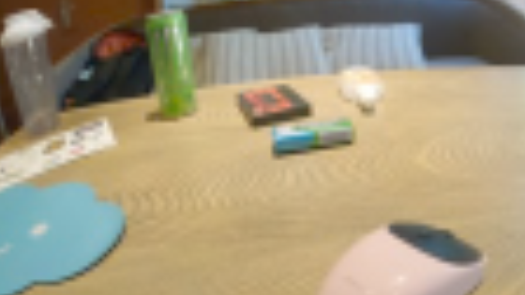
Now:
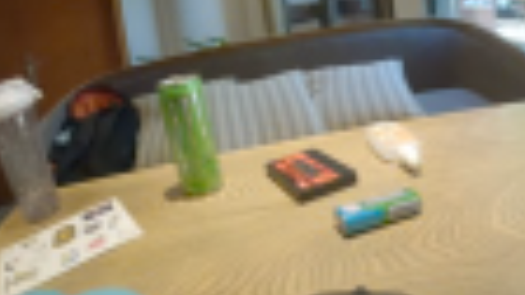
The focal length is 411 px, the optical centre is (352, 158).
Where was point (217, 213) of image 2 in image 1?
[182, 131]
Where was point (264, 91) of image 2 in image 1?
[280, 42]
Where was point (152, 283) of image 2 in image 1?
[106, 180]
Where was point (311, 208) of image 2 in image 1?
[262, 132]
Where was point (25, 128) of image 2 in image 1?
[34, 53]
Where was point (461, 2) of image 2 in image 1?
out of view
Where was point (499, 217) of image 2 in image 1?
[426, 155]
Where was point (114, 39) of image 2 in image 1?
out of view
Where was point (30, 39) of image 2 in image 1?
out of view
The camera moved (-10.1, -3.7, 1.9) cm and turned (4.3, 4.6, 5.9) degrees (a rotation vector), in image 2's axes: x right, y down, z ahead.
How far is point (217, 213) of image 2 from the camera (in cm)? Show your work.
In image 1: (182, 131)
Lens distortion: too large to triangulate
Depth by eye ~ 45.8 cm
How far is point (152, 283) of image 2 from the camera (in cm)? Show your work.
In image 1: (106, 180)
Lens distortion: too large to triangulate
Depth by eye ~ 33.7 cm
